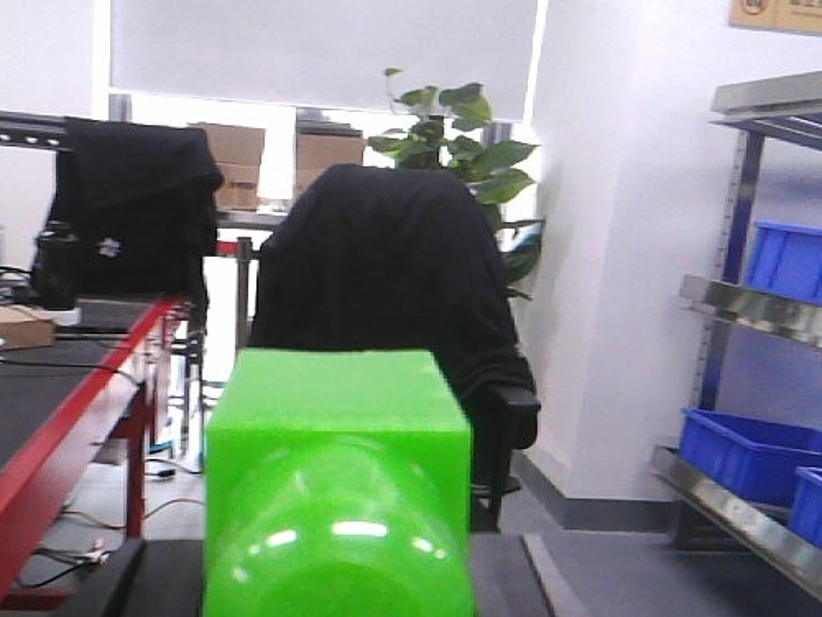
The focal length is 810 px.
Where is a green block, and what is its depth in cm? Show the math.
Pixel: (337, 428)
Edges: (204, 568), (467, 568)
Size in pixels = 467 - 204 = 263 px
True size ≈ 2.8 cm
Depth = focal length × true size / size in pixels = 810 × 2.8 / 263 = 8.6 cm
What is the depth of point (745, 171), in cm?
235.5
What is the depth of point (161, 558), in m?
0.10
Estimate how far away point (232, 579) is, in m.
0.08
